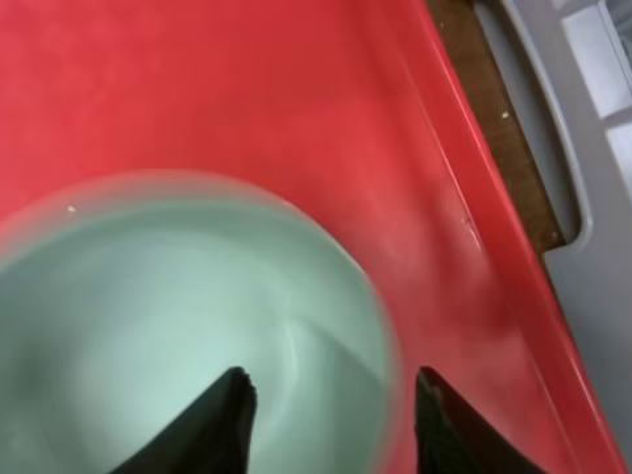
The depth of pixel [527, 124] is 224 mm.
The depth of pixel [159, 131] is 169 mm.
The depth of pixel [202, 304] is 157 mm.
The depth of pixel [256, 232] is 165 mm.
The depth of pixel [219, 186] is 173 mm.
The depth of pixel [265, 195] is 178 mm.
